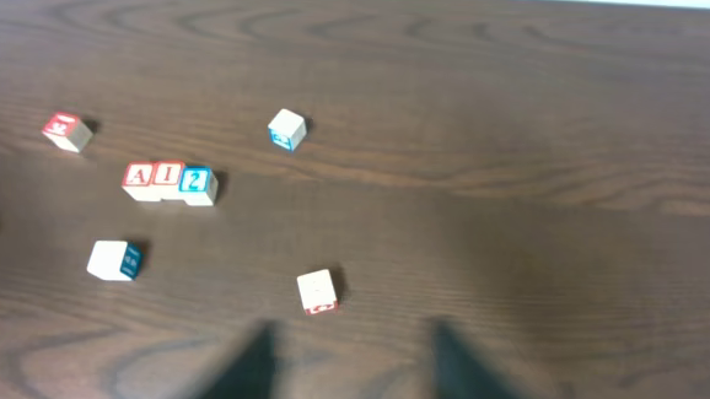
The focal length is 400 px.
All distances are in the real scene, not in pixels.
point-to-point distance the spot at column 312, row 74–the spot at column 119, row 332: 14.4 inches
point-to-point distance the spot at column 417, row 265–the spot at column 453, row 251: 1.6 inches
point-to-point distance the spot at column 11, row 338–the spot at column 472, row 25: 25.5 inches
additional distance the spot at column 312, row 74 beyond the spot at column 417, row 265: 4.7 inches
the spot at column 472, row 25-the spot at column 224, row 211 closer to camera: the spot at column 224, row 211
